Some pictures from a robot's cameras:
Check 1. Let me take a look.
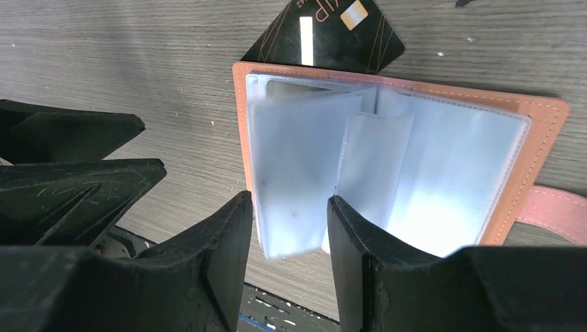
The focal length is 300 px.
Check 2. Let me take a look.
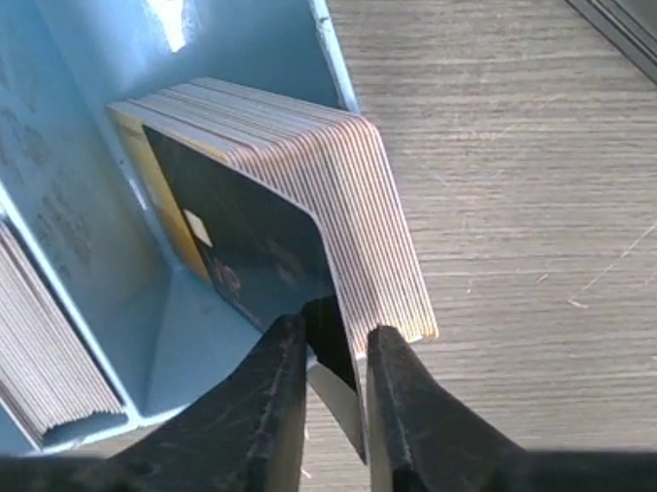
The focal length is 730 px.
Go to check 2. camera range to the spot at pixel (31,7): 19.0cm
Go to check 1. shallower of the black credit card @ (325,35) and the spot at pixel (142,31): the black credit card @ (325,35)
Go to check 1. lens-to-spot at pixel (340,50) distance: 14.8cm
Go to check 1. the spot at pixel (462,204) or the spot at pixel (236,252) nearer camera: the spot at pixel (236,252)
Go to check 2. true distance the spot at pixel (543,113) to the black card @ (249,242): 11.2cm
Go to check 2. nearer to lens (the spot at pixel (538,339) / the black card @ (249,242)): the black card @ (249,242)
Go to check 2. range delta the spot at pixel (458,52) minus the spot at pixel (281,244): 6.9cm
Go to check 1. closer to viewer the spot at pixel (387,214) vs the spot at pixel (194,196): the spot at pixel (387,214)
